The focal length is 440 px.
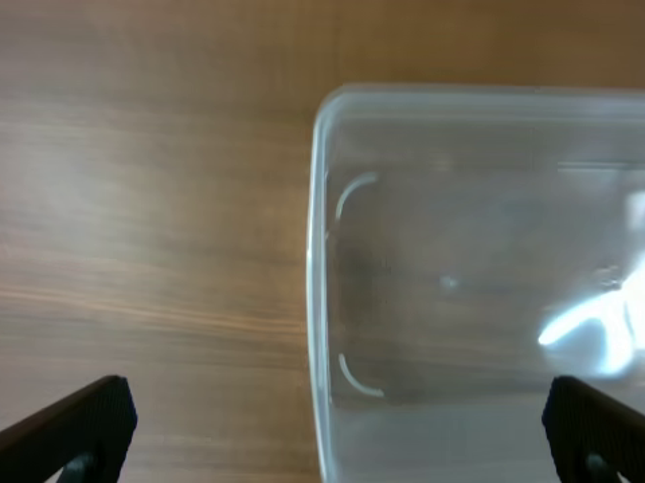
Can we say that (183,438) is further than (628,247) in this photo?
No

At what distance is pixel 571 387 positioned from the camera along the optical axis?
0.084 meters

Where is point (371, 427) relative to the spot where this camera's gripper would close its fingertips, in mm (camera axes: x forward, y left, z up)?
(179, -28, -84)

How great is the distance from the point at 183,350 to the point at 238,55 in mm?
185

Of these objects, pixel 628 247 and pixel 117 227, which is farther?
pixel 628 247

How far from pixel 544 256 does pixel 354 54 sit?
184 mm

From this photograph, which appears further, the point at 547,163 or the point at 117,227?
the point at 547,163

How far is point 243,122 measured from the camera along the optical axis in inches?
10.76

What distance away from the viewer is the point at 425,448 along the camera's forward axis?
277 mm

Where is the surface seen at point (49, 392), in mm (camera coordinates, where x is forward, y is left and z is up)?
(261, 160, -89)

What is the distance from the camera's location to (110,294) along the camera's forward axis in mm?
265

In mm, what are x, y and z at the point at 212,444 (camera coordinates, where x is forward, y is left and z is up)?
(267, 66, -124)

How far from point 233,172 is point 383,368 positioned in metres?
0.155

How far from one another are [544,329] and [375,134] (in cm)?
17.1

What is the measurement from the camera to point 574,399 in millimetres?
83

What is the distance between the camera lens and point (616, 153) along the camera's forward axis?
290 millimetres

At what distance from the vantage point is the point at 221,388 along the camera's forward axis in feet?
0.879

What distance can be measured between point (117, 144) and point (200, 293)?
10.3cm

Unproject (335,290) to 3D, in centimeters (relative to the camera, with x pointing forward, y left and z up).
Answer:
(27.4, -0.8, -3.1)

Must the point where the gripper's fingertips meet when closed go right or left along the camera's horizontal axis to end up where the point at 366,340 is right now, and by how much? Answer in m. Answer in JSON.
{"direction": "right", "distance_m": 0.024}

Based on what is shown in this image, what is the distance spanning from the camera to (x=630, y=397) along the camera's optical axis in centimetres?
28.7

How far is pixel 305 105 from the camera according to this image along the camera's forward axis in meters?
0.277

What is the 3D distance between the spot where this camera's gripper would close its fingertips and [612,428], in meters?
0.052

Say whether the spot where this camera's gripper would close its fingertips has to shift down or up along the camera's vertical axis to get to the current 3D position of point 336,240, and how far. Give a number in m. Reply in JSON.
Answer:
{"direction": "up", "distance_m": 0.034}

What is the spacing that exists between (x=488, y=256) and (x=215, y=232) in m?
0.175
